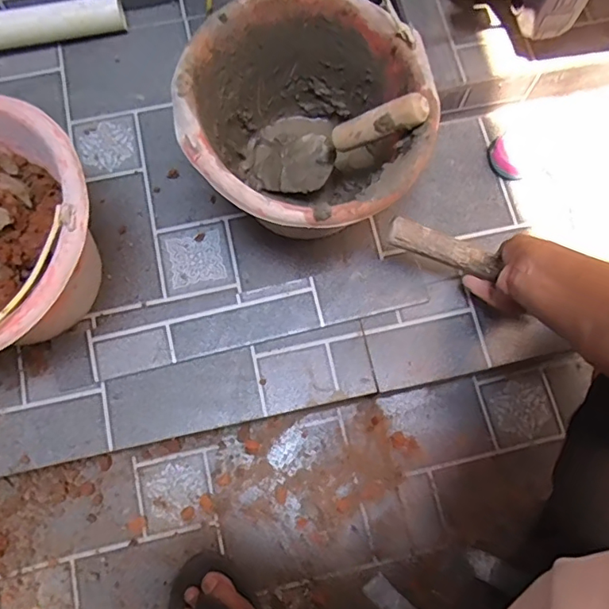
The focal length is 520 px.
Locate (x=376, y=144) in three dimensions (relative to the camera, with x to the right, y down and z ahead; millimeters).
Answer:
(81, -178, 579)

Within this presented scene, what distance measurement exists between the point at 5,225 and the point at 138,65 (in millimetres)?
383

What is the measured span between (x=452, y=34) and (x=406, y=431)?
554mm

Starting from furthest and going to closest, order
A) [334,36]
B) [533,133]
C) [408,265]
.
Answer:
[533,133]
[408,265]
[334,36]

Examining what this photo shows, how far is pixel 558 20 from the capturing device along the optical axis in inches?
25.03

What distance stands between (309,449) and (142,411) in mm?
234

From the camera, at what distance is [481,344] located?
2.258ft

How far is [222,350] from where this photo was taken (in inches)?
26.78

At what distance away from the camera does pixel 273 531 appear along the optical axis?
0.697 metres

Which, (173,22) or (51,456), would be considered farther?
(173,22)

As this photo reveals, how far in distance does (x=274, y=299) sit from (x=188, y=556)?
14.39 inches

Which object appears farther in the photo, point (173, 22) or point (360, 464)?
point (173, 22)

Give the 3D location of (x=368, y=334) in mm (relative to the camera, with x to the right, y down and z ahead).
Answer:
(86, 41, 690)

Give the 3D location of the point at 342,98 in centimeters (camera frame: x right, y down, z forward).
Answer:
(5.2, -28.0, 70.6)

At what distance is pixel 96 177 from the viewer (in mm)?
749

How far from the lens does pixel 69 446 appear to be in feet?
2.142

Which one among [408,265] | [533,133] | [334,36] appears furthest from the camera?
[533,133]

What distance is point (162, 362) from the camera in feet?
2.207

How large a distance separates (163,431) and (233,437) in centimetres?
11.1

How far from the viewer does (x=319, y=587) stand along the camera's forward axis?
67.8 cm

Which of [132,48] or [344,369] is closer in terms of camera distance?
[344,369]

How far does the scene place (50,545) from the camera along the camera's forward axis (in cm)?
69.7

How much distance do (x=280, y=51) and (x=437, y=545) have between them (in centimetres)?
69.0
